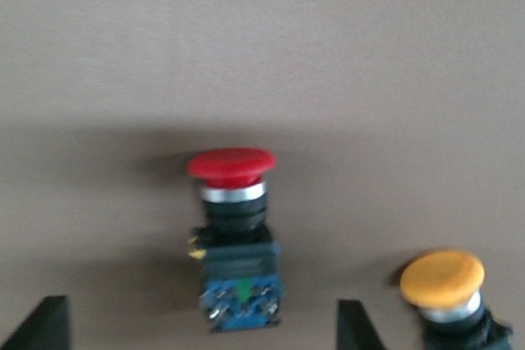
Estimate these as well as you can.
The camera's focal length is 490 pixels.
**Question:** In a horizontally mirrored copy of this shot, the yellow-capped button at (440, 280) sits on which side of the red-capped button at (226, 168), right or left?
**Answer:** left

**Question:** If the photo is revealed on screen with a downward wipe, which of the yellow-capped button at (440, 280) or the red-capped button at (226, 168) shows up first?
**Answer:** the red-capped button

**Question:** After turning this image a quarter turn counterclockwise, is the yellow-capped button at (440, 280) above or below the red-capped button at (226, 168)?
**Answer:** above

